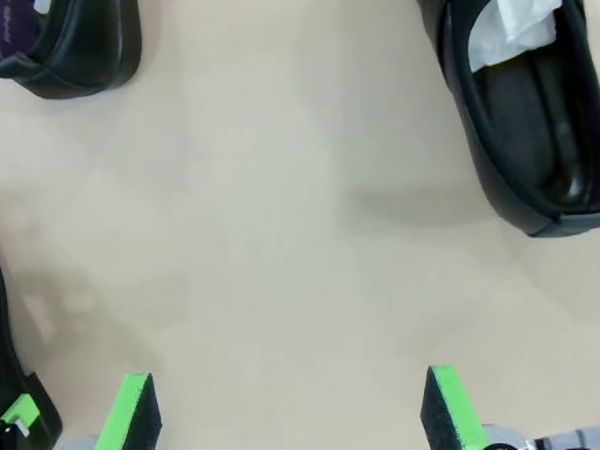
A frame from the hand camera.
Query: How far is point column 487, row 273 from me, looking through this camera, in mm?
Result: 301 mm
Query: How far is point column 267, row 233 from where the picture was taken, in mm?
Result: 322 mm
Query: Distance between point column 208, row 258 and point column 267, row 233 please
Give it in mm.
Result: 47 mm
Query: Point column 208, row 258 or point column 51, row 6: which one is nearer the camera?
Result: point column 51, row 6
Query: Is it more than 220 mm from the camera to point column 296, row 370? Return a boolean.
Result: true
Query: Give me the depth of point column 392, row 223. Give it in mm.
Result: 305 mm
Query: Give me the depth of point column 355, row 108. Give it in mm.
Result: 291 mm
